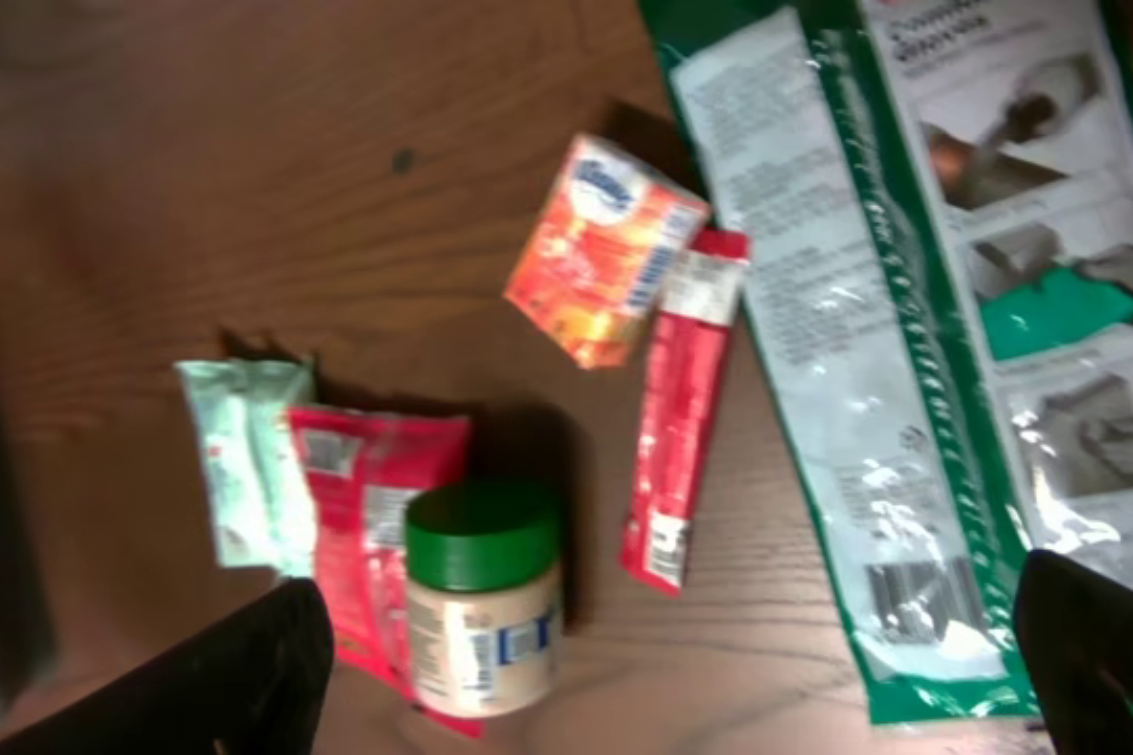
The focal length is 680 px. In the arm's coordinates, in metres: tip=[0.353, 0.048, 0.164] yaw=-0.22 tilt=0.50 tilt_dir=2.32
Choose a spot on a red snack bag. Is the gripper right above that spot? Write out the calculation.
Red snack bag: at (699, 296)
Going straight down, the gripper lands at: (842, 409)
Gap right in the picture ≈ -0.054 m
Gap up in the picture ≈ 0.038 m
Picture right, in the arm's axes = (cos(yaw), sin(yaw)) = (cos(-0.22), sin(-0.22)) = (0.976, -0.218)
Picture up, in the arm's axes = (-sin(yaw), cos(yaw)) = (0.218, 0.976)
Move = gap right × picture right + gap up × picture up = -0.054 × (0.976, -0.218) + 0.038 × (0.218, 0.976) = (-0.044, 0.049) m
New position = tip + move = (0.353, 0.048) + (-0.044, 0.049) = (0.309, 0.097) m
Distance to move = √((-0.044)² + 0.049²) = 0.066 m
Lined up (within 0.02 m)? 0.066 ≥ 0.02, so no
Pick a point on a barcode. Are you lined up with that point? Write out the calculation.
Barcode: at (924, 590)
Going straight down, the gripper lands at: (842, 409)
Gap right in the picture ≈ 0.031 m
Gap up in the picture ≈ -0.063 m
Picture right, in the arm's axes = (cos(yaw), sin(yaw)) = (cos(-0.22), sin(-0.22)) = (0.976, -0.218)
Picture up, in the arm's axes = (-sin(yaw), cos(yaw)) = (0.218, 0.976)
Move = gap right × picture right + gap up × picture up = 0.031 × (0.976, -0.218) + (-0.063) × (0.218, 0.976) = (0.017, -0.068) m
New position = tip + move = (0.353, 0.048) + (0.017, -0.068) = (0.370, -0.020) m
Distance to move = √(0.017² + (-0.068)²) = 0.070 m
Lined up (within 0.02 m)? 0.070 ≥ 0.02, so no
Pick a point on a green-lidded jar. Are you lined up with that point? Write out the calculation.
Green-lidded jar: at (481, 523)
Going straight down, the gripper lands at: (842, 409)
Gap right in the picture ≈ -0.136 m
Gap up in the picture ≈ -0.054 m
Picture right, in the arm's axes = (cos(yaw), sin(yaw)) = (cos(-0.22), sin(-0.22)) = (0.976, -0.218)
Picture up, in the arm's axes = (-sin(yaw), cos(yaw)) = (0.218, 0.976)
Move = gap right × picture right + gap up × picture up = -0.136 × (0.976, -0.218) + (-0.054) × (0.218, 0.976) = (-0.145, -0.023) m
New position = tip + move = (0.353, 0.048) + (-0.145, -0.023) = (0.208, 0.025) m
Distance to move = √((-0.145)² + (-0.023)²) = 0.147 m
Lined up (within 0.02 m)? 0.147 ≥ 0.02, so no
